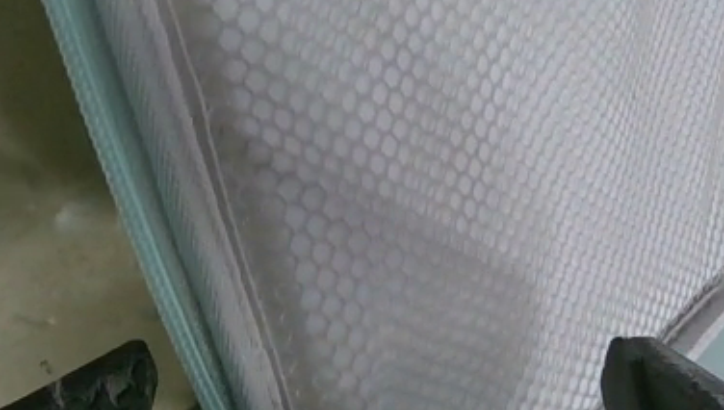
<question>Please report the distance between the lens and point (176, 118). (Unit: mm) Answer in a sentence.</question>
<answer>Along the camera's viewing axis, point (176, 118) is 114 millimeters out.</answer>
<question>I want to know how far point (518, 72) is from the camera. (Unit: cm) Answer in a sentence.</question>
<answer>The estimated depth of point (518, 72) from the camera is 16.7 centimeters.</answer>
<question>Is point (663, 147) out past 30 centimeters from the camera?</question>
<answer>no</answer>
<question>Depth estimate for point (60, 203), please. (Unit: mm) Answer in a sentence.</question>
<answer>Point (60, 203) sits 170 millimeters from the camera.</answer>
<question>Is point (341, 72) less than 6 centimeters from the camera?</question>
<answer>no</answer>
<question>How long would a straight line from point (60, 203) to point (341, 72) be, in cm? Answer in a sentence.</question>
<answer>The straight-line distance between point (60, 203) and point (341, 72) is 7.0 centimeters.</answer>
